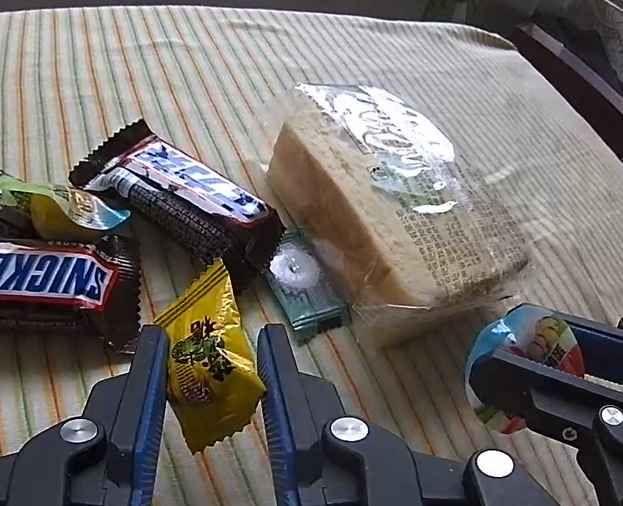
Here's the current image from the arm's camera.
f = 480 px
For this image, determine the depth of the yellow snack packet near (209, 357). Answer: 10.9 cm
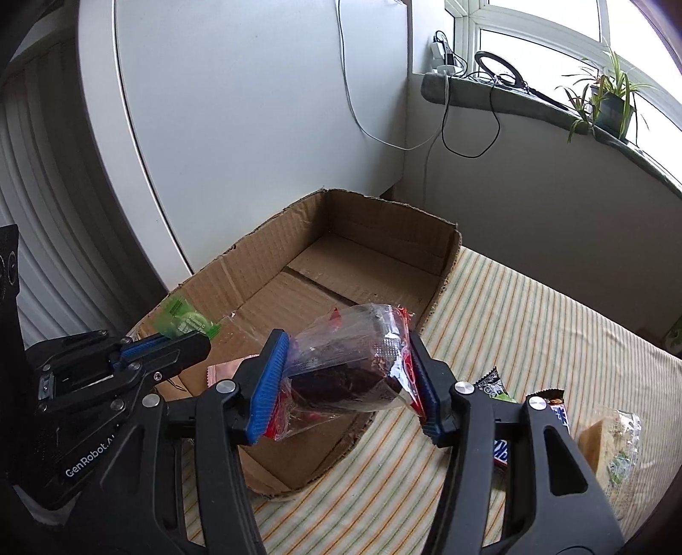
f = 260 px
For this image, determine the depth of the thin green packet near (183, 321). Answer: 12.0 cm
